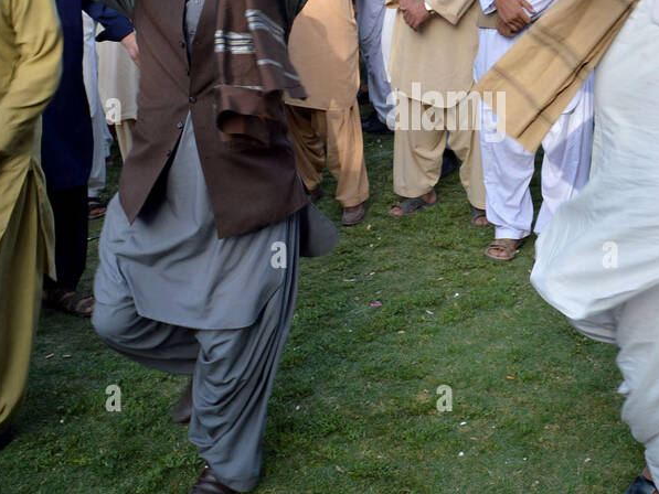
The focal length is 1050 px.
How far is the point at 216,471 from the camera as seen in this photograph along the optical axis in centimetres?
353

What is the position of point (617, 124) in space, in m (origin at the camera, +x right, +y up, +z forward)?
(0.85, 0.36, 3.01)

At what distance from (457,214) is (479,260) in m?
0.85

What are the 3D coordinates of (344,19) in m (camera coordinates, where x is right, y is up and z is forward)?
(0.09, 1.38, 6.31)

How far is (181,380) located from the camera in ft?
14.7

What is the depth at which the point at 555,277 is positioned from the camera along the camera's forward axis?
3212 mm

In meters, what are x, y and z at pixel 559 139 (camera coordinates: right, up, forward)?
(1.17, 0.55, 5.27)

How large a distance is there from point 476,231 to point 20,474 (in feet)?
9.99

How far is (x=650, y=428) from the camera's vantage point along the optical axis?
3071 millimetres

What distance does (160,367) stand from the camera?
367 centimetres

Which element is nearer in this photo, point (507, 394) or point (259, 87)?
point (259, 87)

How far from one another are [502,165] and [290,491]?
100 inches

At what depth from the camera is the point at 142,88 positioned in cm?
332

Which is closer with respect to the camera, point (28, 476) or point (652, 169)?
point (652, 169)

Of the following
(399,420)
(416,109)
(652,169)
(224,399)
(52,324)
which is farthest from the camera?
(416,109)

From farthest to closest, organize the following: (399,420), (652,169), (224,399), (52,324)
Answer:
1. (52,324)
2. (399,420)
3. (224,399)
4. (652,169)

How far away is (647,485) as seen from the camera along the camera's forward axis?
3250mm

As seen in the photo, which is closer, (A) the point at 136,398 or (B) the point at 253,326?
(B) the point at 253,326

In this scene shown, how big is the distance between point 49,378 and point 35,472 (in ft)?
2.68

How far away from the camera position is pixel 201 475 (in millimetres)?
3660

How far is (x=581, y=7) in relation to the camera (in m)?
3.03

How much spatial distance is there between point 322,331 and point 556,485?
66.1 inches

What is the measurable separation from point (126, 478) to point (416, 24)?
10.9ft
